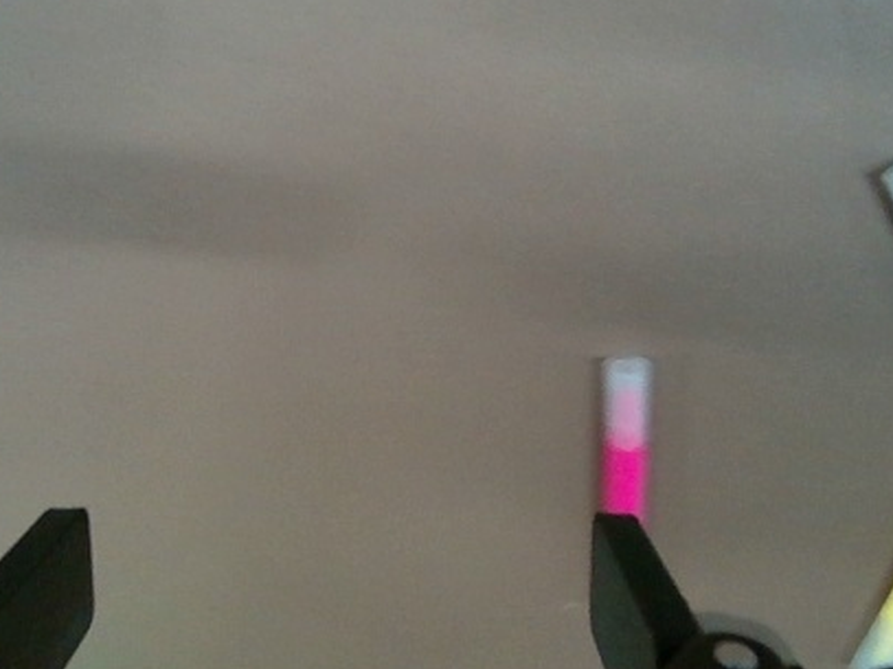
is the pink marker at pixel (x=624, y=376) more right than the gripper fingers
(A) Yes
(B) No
A
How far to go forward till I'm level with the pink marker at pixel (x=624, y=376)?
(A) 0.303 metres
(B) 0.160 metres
B
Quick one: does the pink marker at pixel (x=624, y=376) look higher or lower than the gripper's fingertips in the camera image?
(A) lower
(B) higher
B
